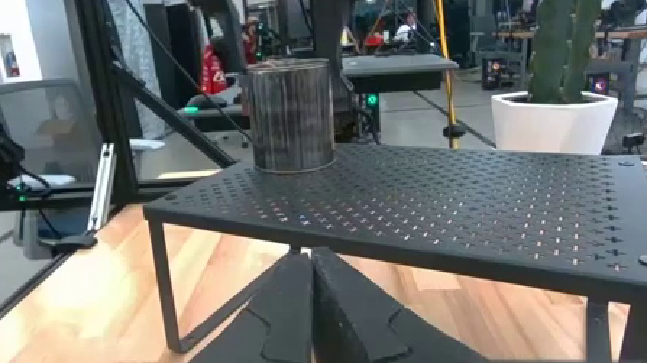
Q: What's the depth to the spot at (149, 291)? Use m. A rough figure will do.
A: 0.49 meters.
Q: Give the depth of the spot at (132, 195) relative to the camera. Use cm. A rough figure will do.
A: 78 centimeters.
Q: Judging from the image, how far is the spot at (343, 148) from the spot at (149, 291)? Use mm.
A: 260 millimeters.
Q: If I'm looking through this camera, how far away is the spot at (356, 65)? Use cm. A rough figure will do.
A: 138 centimeters.
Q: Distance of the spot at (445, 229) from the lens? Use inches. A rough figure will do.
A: 11 inches.
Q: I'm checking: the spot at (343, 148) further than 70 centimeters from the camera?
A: No.
